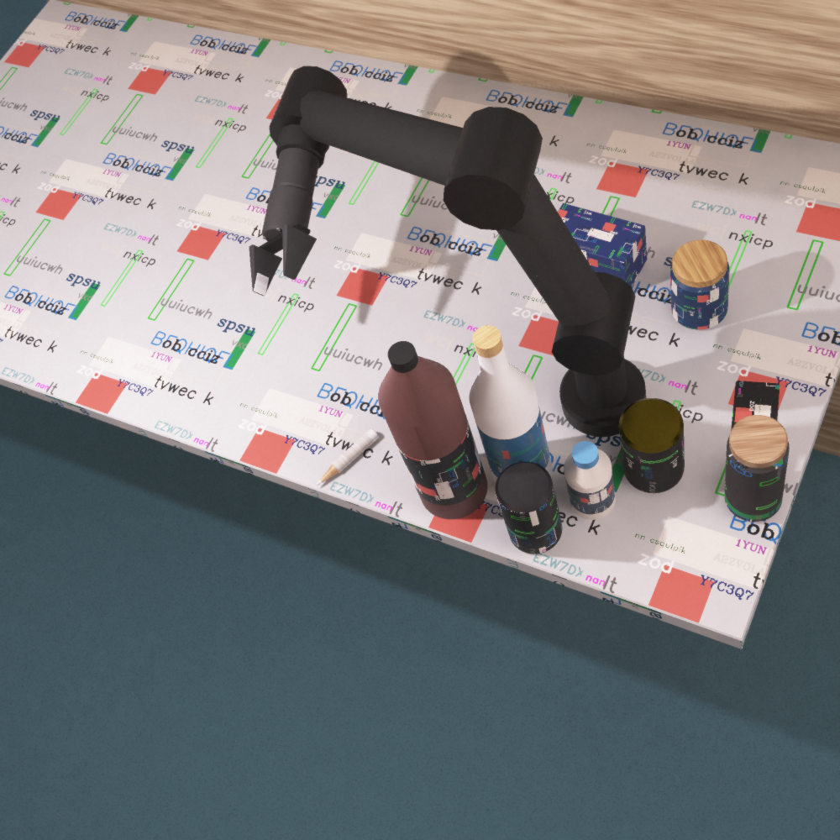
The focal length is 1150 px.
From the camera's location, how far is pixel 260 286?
58.18 inches

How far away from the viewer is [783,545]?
225.0 centimetres

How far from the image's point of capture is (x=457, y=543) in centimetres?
144.7

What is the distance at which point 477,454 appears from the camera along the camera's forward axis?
139.6cm

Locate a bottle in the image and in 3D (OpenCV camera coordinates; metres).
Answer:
[590, 481], at (0.197, 0.072, 1.336)

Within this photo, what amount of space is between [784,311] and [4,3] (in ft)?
10.11

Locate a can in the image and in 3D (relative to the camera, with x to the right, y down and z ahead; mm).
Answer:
(652, 444), at (266, 28, 1323)

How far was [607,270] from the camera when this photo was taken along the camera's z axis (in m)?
1.54

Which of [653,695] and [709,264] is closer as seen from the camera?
[709,264]

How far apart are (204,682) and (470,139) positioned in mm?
1541

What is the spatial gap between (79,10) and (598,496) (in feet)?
4.72

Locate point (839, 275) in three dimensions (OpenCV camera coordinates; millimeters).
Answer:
(552, -191, 1518)

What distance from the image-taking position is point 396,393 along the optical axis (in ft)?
4.07

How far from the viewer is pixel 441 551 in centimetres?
239.2

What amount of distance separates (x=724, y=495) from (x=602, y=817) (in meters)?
0.92

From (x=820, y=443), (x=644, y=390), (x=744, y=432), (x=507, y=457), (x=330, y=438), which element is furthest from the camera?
(x=820, y=443)

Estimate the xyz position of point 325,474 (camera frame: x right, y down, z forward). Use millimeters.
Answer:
(-124, 71, 1507)

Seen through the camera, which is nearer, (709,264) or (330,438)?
(709,264)

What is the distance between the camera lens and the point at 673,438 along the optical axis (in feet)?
4.34
